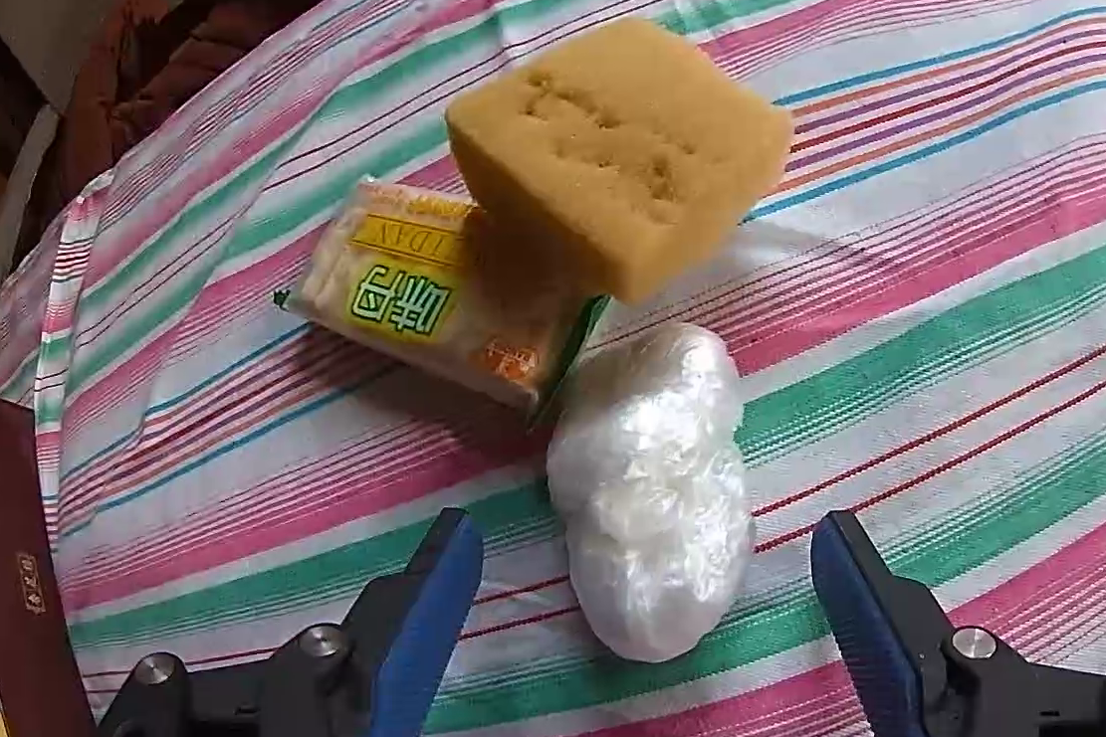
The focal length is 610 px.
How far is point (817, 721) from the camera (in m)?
0.113
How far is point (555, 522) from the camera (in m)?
0.145
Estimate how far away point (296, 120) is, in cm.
22.7
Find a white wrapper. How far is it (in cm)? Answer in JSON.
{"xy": [644, 461], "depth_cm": 11.8}
